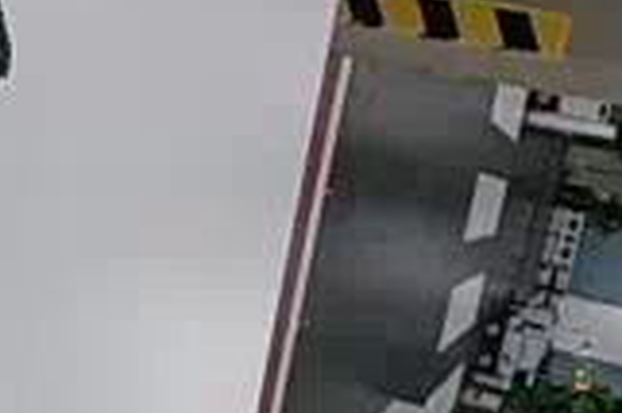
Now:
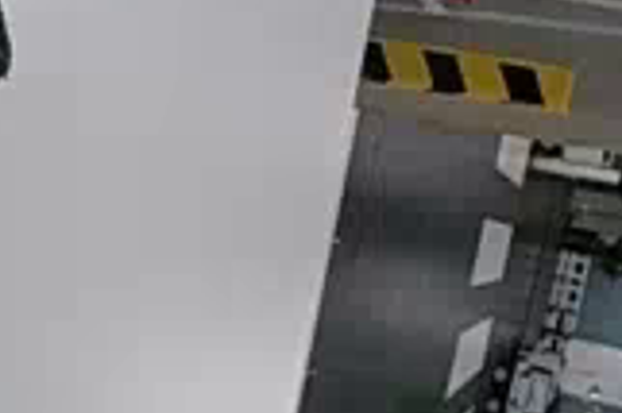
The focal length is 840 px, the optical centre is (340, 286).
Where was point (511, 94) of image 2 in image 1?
[506, 40]
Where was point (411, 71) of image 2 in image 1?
[404, 16]
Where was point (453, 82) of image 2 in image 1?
[447, 28]
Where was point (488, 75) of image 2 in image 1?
[483, 20]
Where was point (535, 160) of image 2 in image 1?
[530, 113]
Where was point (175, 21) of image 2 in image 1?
out of view
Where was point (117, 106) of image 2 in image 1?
out of view
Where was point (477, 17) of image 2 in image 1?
out of view
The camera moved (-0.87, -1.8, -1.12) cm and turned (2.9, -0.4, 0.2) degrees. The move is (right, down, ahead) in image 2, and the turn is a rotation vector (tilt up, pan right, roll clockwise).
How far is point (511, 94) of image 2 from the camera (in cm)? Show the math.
Match in image 1: (506, 40)
Lens distortion: small
Without the rotation = (506, 40) rotated by (-2.9, 0.4, -0.2) degrees = (509, 85)
Disparity in y = 85 - 94 = -9 px, too small to triangulate
Depth ≈ 196.9 cm
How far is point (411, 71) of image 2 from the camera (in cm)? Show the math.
Match in image 1: (404, 16)
Lens distortion: small
Without the rotation = (404, 16) rotated by (-2.9, 0.4, -0.2) degrees = (408, 62)
Disparity in y = 62 - 71 = -9 px, too small to triangulate
Depth ≈ 204.2 cm
